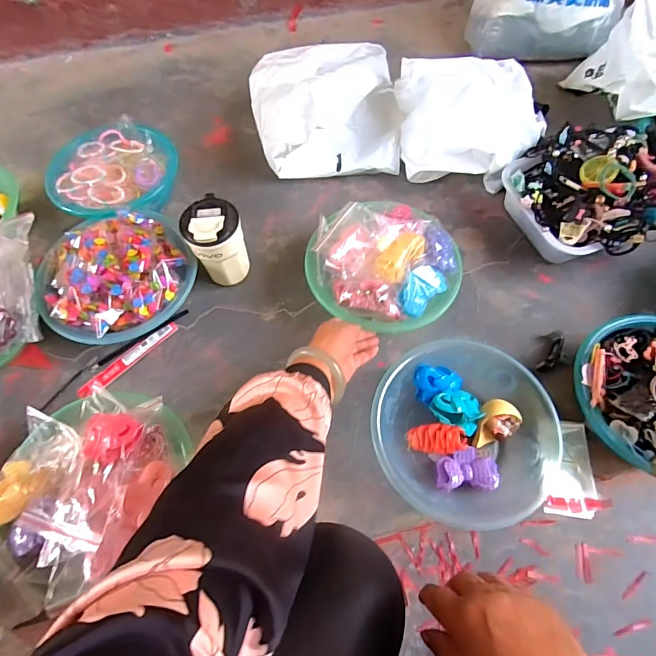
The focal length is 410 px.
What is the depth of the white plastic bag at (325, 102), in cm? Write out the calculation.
Endpoints: (252, 110), (400, 111)
Physical size ~ 28.3 cm
Apparent size = sqrt((400 - 252)**2 + (111 - 110)**2) = 148 px
Depth = focal length * physical size / apparent size = 410 * 28.3 / 148 = 78.4 cm
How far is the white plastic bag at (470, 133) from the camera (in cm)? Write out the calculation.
Endpoints: (400, 127), (546, 127)
Physical size ~ 26.8 cm
Apparent size = 546 - 400 = 146 px
Depth = focal length * physical size / apparent size = 410 * 26.8 / 146 = 75.3 cm
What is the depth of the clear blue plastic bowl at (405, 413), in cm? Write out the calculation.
Endpoints: (465, 339), (465, 530)
Physical size ~ 26.2 cm
Apparent size = 530 - 339 = 191 px
Depth = focal length * physical size / apparent size = 410 * 26.2 / 191 = 56.2 cm
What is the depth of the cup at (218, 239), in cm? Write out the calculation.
Endpoints: (194, 201), (245, 278)
Physical size ~ 14.5 cm
Apparent size = sqrt((245 - 194)**2 + (278 - 201)**2) = 92 px
Depth = focal length * physical size / apparent size = 410 * 14.5 / 92 = 64.6 cm
